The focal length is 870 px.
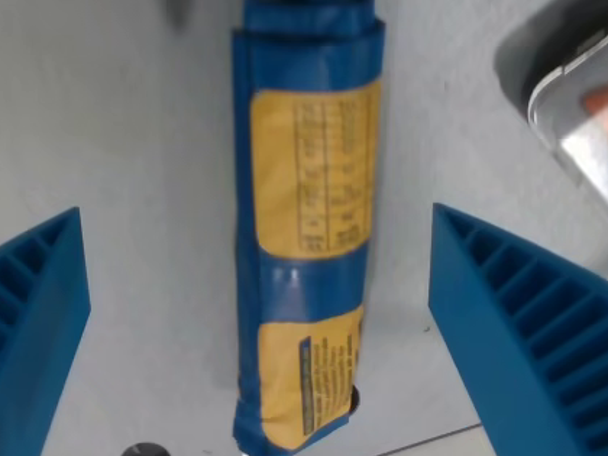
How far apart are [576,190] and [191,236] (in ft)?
0.389

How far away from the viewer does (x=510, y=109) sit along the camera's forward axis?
25.8 centimetres

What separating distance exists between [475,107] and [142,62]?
9.6 cm

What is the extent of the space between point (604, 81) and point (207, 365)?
0.494ft

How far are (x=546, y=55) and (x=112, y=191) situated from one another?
131 millimetres

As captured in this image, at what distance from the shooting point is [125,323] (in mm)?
281

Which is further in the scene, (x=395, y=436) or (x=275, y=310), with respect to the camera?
(x=395, y=436)

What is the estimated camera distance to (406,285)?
0.283m

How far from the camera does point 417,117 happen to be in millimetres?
256

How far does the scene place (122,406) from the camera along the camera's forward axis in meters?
0.297

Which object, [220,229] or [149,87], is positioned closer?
[149,87]

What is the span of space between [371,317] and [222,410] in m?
0.062

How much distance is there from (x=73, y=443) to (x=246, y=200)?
0.122 metres

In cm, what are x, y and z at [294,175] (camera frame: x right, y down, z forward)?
(-0.2, -1.4, 23.0)

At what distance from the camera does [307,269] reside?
0.243 meters

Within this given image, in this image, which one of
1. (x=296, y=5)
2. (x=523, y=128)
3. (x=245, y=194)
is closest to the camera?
(x=296, y=5)

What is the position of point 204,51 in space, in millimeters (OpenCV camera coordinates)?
(-27, -49, 241)

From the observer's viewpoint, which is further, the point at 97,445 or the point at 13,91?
the point at 97,445

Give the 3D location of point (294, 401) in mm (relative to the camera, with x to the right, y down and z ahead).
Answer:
(-3, 53, 266)

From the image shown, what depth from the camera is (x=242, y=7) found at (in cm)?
22.1

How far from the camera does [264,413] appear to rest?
0.268 meters

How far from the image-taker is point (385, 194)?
267 millimetres

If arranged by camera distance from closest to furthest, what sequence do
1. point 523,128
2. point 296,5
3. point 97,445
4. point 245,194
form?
point 296,5 → point 245,194 → point 523,128 → point 97,445
